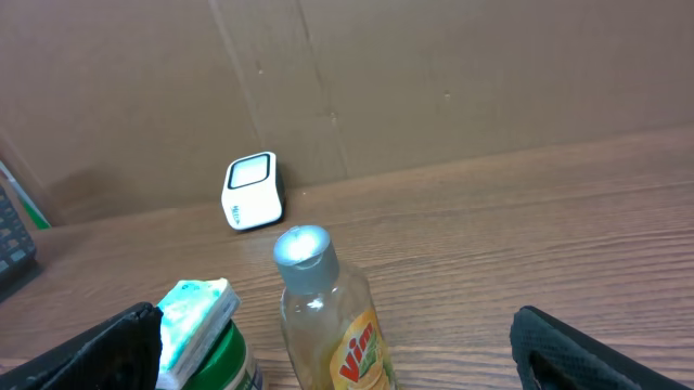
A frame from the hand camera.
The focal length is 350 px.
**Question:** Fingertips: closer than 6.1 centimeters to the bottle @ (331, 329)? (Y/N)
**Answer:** N

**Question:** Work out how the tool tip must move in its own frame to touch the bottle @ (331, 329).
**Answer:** left by 0.7 centimeters, then down by 7.2 centimeters, then forward by 6.7 centimeters

